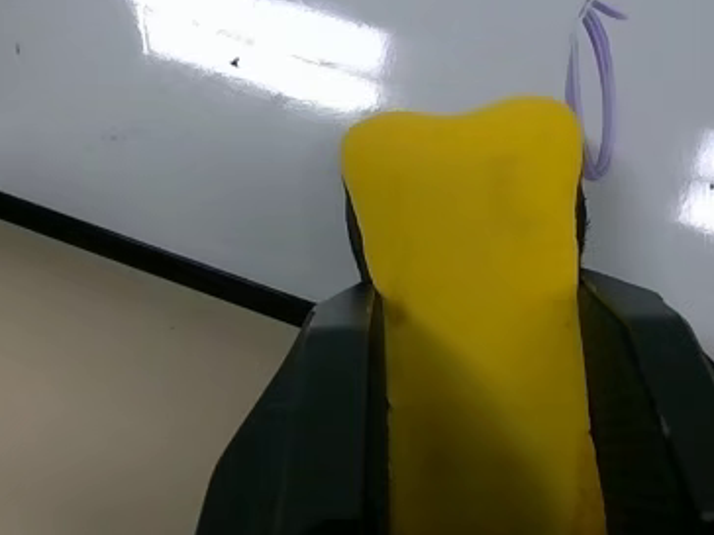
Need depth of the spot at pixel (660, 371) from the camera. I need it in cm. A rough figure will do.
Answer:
About 7 cm.
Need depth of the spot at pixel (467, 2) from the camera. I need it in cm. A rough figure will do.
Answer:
About 12 cm.
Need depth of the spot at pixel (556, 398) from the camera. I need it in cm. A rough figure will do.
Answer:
About 9 cm.
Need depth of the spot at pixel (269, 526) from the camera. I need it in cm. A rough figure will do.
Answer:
About 6 cm.
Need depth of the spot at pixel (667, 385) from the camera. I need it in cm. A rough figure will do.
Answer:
About 7 cm.
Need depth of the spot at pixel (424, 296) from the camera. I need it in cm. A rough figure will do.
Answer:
About 10 cm.
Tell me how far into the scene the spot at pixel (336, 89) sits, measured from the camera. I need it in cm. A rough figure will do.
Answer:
About 12 cm.
